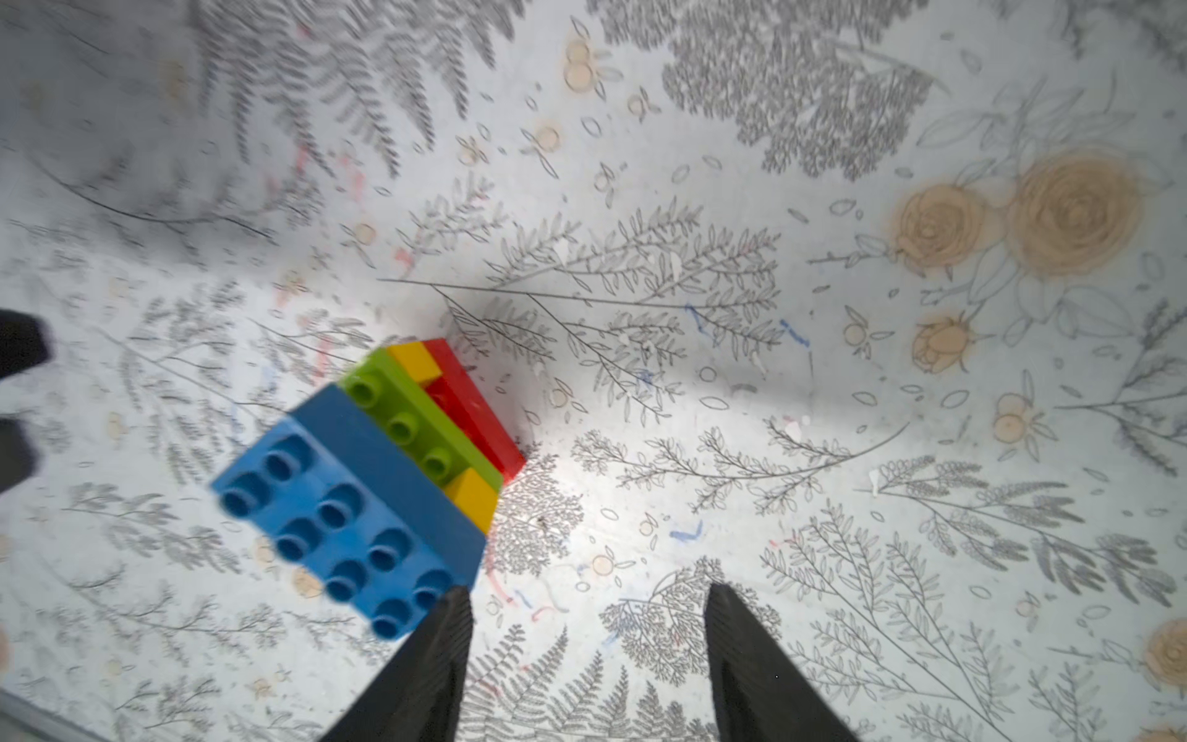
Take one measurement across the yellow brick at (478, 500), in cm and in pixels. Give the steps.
Real size ~ 1.7 cm
Endpoints: (455, 477), (493, 515)
Size in the image = sqrt((493 - 455)**2 + (515 - 477)**2) = 54 px
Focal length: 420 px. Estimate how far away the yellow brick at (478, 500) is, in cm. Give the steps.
Depth = focal length * real size / size in the image = 420 * 1.7 / 54 = 13.2 cm
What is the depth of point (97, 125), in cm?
19.3
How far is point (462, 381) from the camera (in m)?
0.17
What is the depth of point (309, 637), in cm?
21.3
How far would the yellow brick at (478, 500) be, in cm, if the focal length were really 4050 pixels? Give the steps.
Depth = focal length * real size / size in the image = 4050 * 1.7 / 54 = 127.5 cm
